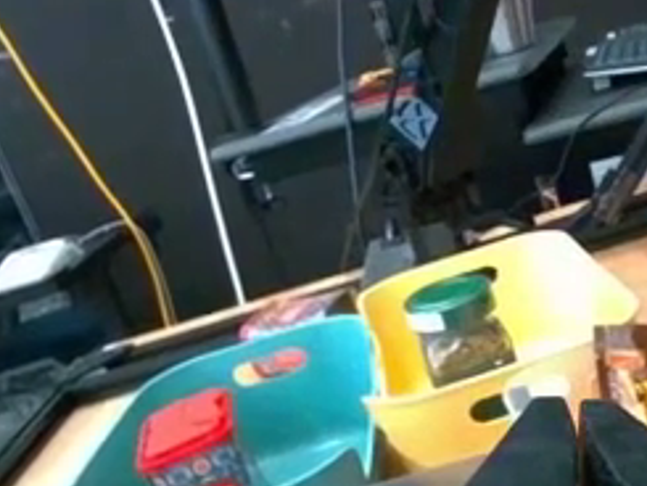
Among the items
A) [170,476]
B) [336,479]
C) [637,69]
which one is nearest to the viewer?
[336,479]

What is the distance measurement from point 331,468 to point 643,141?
484 mm

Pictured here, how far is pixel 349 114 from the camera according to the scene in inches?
43.60

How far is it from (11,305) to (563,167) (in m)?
1.58

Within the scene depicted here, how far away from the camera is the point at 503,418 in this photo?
392 millimetres

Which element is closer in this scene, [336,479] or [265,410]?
[336,479]

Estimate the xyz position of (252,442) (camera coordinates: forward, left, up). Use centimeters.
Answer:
(55.8, 4.4, -12.8)

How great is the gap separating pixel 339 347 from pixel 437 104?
24.8 centimetres

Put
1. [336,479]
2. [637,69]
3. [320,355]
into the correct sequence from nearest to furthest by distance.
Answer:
[336,479], [320,355], [637,69]

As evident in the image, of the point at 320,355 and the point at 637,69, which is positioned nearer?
the point at 320,355

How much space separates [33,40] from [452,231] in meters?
2.56

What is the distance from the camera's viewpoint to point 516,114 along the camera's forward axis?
3.567 ft

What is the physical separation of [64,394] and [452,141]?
0.42 metres

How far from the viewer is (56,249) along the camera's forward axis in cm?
235.8

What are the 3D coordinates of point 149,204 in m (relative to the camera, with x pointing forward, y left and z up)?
(3.041, 0.570, 0.124)

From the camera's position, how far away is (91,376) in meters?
0.85

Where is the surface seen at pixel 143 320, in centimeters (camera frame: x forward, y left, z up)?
(272.6, 53.2, -24.2)

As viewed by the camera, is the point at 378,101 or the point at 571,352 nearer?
the point at 571,352

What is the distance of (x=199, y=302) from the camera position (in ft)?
9.99

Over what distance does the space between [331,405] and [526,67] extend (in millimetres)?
695

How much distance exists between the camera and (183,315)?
307.1cm

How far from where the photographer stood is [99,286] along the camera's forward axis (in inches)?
101.98

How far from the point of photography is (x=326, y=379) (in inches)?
21.57
